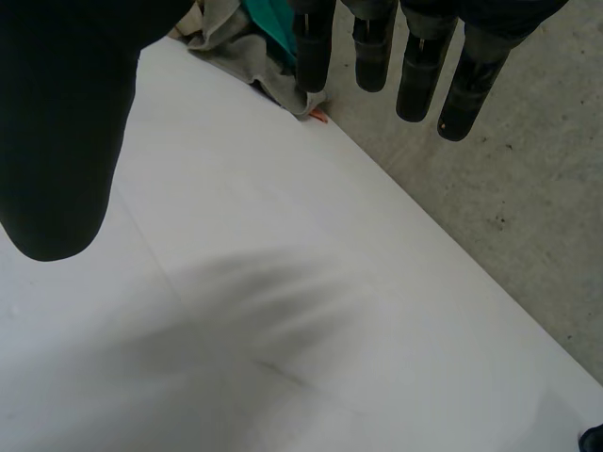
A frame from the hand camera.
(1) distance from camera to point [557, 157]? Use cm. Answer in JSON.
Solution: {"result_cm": 54.7}
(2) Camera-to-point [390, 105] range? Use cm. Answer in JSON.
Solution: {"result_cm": 70.2}
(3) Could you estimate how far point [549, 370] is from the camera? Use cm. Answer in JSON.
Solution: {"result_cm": 45.5}
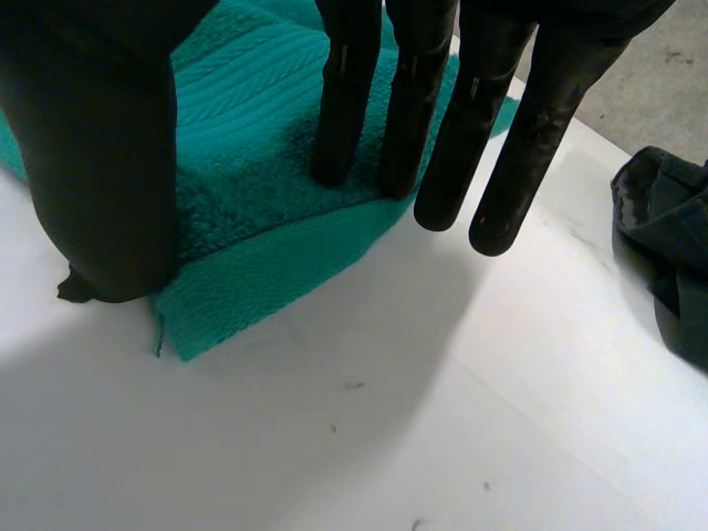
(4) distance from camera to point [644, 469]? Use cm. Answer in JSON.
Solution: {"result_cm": 13.7}
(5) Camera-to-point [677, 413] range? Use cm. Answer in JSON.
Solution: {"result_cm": 16.7}
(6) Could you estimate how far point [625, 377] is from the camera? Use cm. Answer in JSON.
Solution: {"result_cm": 16.9}
